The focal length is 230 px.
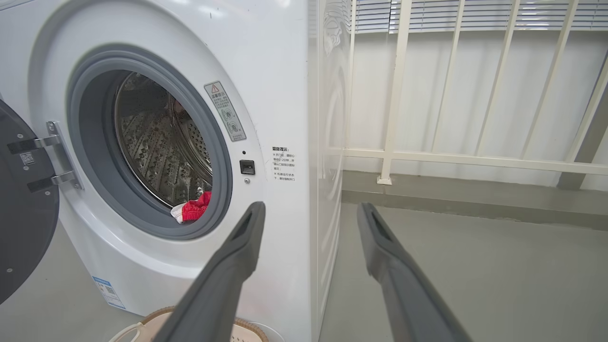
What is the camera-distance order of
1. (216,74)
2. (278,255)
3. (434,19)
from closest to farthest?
1. (216,74)
2. (278,255)
3. (434,19)

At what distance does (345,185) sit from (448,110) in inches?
24.51

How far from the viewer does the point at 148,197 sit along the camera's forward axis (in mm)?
536

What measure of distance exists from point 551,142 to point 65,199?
1777mm

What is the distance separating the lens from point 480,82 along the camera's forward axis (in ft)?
3.409

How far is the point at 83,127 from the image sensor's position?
41.5 cm

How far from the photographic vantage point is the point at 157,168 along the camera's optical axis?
705 mm

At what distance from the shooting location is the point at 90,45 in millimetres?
331

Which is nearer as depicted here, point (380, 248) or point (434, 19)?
point (380, 248)

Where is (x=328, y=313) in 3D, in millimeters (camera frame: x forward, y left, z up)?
(635, -69, -341)

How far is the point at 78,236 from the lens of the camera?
1.729 feet

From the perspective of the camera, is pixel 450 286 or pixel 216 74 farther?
pixel 450 286

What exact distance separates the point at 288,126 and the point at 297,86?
47 mm

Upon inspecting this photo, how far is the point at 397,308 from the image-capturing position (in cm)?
6.4

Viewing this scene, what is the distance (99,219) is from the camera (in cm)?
50.4

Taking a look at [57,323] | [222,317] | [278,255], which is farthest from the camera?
[57,323]

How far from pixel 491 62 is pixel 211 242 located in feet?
4.408

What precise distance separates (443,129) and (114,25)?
4.250 feet

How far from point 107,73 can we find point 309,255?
451mm

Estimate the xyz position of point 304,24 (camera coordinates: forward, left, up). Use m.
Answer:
(0.238, -0.001, 0.172)

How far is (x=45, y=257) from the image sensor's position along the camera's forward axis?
2.873ft

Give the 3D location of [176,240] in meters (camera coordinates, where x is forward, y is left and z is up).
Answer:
(0.468, 0.259, -0.102)

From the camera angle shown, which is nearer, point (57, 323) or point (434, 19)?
point (57, 323)
